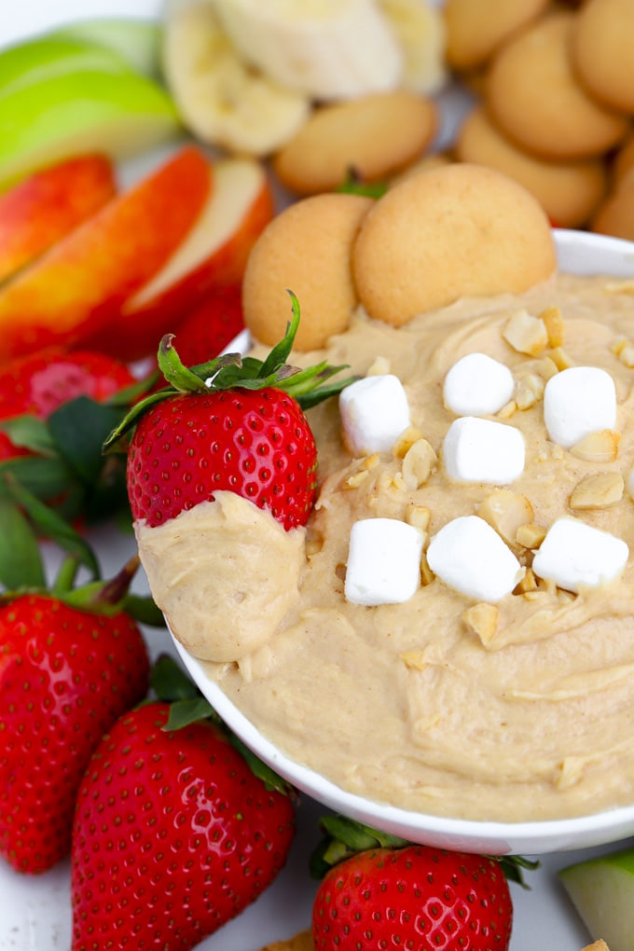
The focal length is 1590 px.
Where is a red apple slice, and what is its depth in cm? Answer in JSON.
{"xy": [197, 259], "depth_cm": 39.3}
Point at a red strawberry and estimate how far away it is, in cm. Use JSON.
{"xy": [227, 435], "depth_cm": 26.8}
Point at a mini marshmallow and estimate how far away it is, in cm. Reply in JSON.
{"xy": [474, 559], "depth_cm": 26.1}
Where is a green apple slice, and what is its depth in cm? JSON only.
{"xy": [120, 40], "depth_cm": 40.3}
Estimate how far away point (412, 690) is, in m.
0.260
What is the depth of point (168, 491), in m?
0.270
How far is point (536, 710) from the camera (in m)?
0.258
